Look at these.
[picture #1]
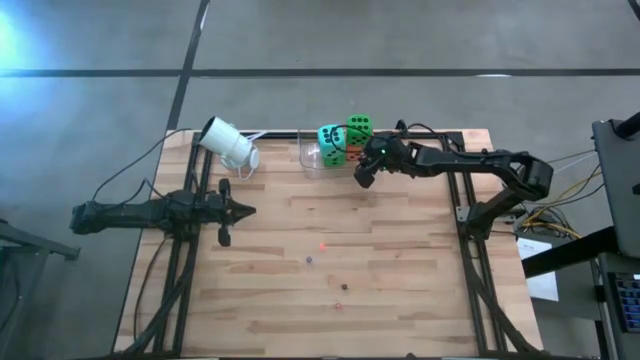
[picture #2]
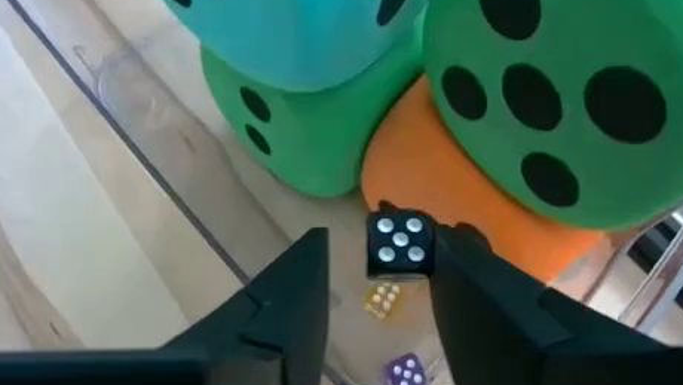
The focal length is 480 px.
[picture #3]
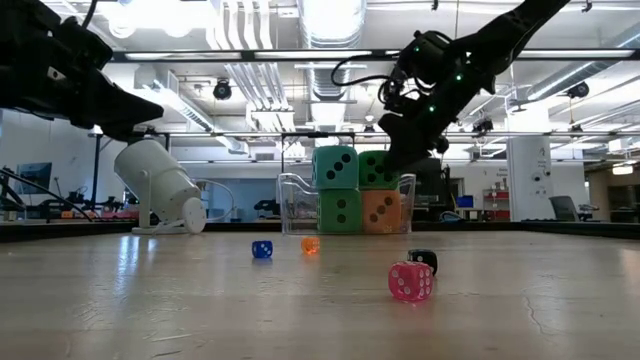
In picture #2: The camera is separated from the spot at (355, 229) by 23.1 cm.
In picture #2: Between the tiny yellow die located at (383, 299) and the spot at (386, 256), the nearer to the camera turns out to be the spot at (386, 256).
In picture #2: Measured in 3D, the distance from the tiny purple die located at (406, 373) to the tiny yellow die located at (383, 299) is 3.2 cm.
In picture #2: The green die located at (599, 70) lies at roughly 9.8 cm from the camera.
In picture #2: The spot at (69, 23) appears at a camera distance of 26.6 cm.
